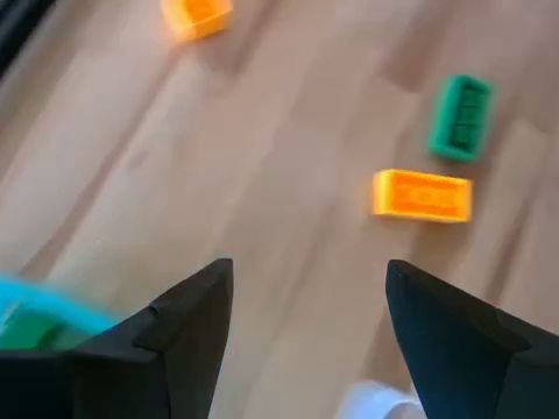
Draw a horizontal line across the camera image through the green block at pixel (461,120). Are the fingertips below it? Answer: Yes.
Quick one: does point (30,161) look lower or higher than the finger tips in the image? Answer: In the image, point (30,161) appears higher than the finger tips.
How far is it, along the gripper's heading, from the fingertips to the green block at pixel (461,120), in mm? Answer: The green block at pixel (461,120) is 208 mm ahead.
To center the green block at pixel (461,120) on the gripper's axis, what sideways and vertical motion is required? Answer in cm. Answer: In the gripper frame, pointing the fingers straight at the green block at pixel (461,120) calls for a shift of 13.1 cm right and 2.3 cm up.
